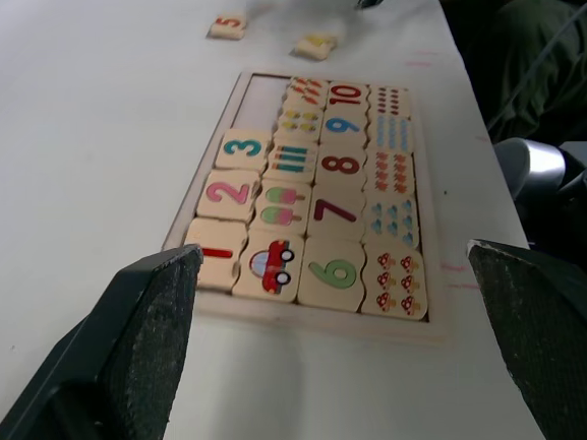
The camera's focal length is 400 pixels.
1. Which has more distance from the camera: point x=423, y=57 or point x=532, y=187?
point x=532, y=187
2. As seen in the photo, which lies farther from the camera: point x=533, y=307 or point x=267, y=167?
point x=267, y=167
3. Can you tell if point x=421, y=17 is closer to the camera than point x=573, y=422? Answer yes or no.
no
4. Looking at this photo, what's the depth of point x=297, y=426 (centimeters)?
14.3 cm
5. Based on this photo, what's the distance between point x=421, y=17 and point x=573, y=422 (centimeters)?
40.1 cm
